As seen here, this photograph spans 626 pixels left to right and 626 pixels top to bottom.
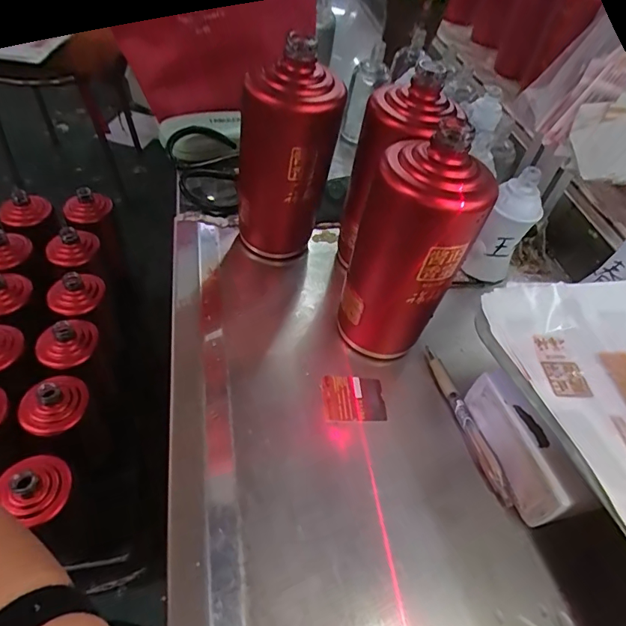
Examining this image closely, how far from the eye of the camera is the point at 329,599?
278 millimetres

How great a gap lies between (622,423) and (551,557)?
0.355ft

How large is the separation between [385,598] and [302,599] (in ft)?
0.16

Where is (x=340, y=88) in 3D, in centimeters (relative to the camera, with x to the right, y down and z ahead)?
(2.2, -18.1, 37.1)

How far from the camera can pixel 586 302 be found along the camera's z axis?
398 millimetres

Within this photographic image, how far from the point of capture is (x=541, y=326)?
37.8 centimetres

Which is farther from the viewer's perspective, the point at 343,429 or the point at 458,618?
the point at 343,429

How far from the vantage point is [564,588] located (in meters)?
0.30

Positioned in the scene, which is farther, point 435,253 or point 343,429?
point 343,429

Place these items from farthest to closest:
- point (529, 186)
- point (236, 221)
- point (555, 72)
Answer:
1. point (236, 221)
2. point (529, 186)
3. point (555, 72)

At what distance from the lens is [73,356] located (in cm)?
59.1

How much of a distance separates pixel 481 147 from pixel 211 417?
16.03 inches

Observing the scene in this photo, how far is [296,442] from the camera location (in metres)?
0.34

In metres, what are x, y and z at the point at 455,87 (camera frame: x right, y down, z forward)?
(0.187, -0.295, 0.601)

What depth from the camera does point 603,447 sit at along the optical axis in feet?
1.02

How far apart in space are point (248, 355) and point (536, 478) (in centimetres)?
32.9

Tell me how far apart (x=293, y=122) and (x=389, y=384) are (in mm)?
236

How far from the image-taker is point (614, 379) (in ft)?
1.18

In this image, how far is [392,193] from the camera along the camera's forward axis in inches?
12.19

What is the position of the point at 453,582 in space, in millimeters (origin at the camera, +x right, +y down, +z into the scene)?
(89, 172, 292)

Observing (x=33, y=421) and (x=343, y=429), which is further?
(x=33, y=421)

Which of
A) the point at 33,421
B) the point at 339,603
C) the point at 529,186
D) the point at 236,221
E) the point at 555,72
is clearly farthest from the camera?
the point at 33,421

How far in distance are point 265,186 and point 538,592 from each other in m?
0.36
